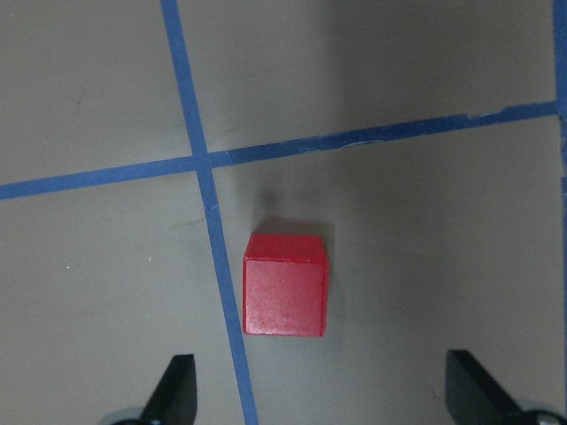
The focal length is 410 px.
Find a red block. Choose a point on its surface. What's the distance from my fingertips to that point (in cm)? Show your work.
Where the fingertips would meet: at (317, 361), depth ≈ 16.0 cm
Red block: at (286, 266), depth ≈ 23.5 cm
Forward = object depth - fingertip depth = 23.5 - 16.0 = 7.5 cm
Right of the fingertips ≈ -1.2 cm
Down from the fingertips ≈ -2.8 cm
Total distance = √(forward² + right² + down²) = √(7.5² + (-1.2)² + (-2.8)²) = 8.1 cm
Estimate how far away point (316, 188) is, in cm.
27.2
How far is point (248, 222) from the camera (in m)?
0.278
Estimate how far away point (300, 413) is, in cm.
31.0
